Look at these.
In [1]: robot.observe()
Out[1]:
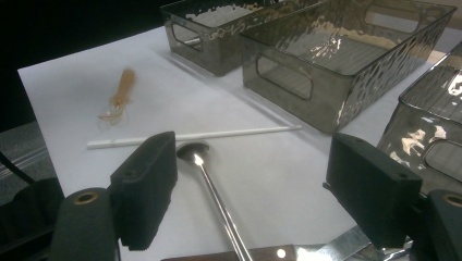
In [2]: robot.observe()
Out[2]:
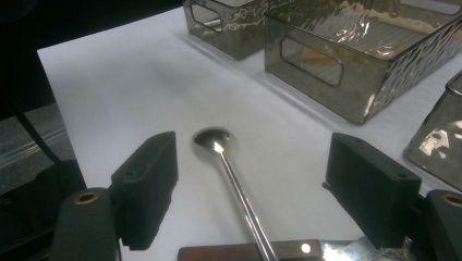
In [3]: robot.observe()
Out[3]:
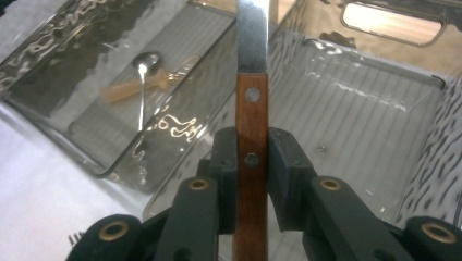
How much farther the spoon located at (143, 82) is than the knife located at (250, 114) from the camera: 20 cm.
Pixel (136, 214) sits 23 cm from the camera.
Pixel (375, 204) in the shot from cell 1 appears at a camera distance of 7 cm.
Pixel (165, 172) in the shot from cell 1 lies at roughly 9 cm from the camera.
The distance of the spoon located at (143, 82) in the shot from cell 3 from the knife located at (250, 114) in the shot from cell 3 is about 23 cm.
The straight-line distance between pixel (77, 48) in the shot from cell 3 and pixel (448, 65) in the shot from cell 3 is 38 cm.
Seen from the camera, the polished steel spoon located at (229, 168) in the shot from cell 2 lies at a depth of 22 cm.
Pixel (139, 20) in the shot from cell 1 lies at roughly 109 cm from the camera.
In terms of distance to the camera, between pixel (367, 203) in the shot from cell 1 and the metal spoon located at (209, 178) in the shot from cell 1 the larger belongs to the metal spoon located at (209, 178) in the shot from cell 1.
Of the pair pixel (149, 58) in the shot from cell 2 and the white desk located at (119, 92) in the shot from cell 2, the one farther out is pixel (149, 58) in the shot from cell 2.
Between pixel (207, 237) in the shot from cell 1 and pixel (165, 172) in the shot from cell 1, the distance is 12 cm.
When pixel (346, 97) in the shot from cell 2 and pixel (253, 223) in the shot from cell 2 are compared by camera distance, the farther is pixel (346, 97) in the shot from cell 2.
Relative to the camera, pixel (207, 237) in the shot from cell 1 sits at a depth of 19 cm.
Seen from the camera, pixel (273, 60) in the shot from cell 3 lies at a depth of 23 cm.
